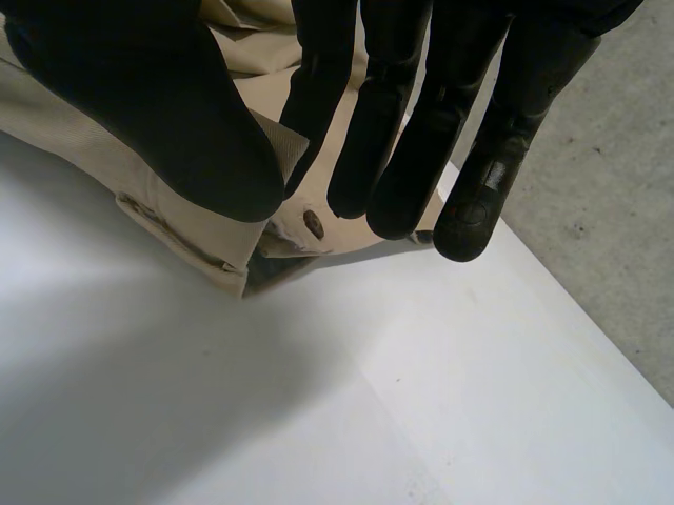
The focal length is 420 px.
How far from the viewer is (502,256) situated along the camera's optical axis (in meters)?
0.534

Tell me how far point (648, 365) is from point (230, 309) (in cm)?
66.0

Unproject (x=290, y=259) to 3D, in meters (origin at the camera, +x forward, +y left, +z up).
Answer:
(0.248, 0.026, -0.006)

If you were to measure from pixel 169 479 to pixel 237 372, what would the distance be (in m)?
0.048

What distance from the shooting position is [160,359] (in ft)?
0.520

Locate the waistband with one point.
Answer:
(191, 251)

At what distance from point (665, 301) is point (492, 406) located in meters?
0.465

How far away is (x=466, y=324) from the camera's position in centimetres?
33.2

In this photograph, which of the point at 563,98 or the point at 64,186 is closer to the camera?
the point at 64,186

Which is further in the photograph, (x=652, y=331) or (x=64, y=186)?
(x=652, y=331)

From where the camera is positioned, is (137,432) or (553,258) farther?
(553,258)

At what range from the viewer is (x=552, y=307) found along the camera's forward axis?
20.46 inches

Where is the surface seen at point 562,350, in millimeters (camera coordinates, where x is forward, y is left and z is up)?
(441, -246, -109)

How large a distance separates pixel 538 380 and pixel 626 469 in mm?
109

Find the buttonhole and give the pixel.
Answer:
(313,221)

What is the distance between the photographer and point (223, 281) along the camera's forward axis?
19.2 centimetres

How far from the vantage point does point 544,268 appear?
0.646 meters

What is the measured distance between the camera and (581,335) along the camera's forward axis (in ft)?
1.743

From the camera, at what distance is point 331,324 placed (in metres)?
0.231
